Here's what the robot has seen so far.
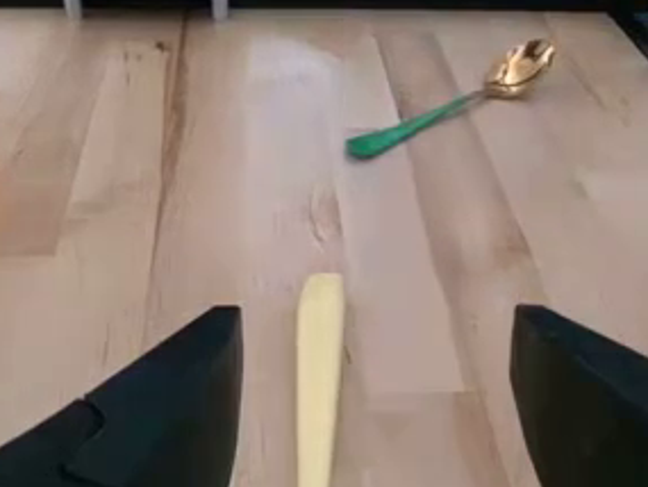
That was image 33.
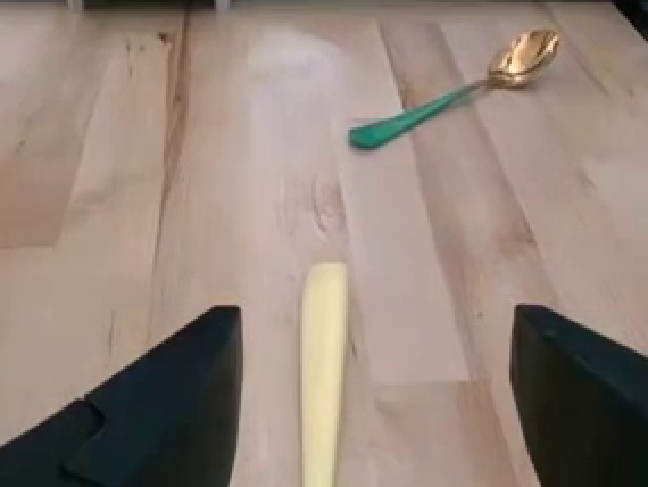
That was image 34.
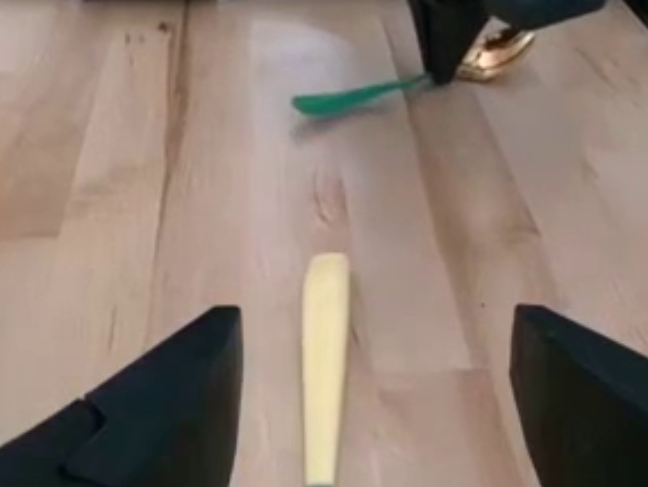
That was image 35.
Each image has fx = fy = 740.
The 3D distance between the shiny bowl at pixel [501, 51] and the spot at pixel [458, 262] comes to 188 mm.
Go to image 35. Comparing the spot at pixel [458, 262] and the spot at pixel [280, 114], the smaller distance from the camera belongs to the spot at pixel [458, 262].
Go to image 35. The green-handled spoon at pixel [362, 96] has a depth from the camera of 431 mm.
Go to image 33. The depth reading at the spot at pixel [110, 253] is 344 mm.
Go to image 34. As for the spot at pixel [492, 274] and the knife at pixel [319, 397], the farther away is the spot at pixel [492, 274].
